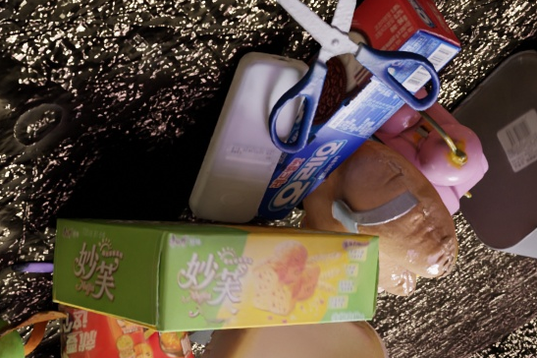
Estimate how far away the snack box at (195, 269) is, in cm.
70.2
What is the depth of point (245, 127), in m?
0.658
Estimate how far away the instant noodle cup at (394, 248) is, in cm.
91.8
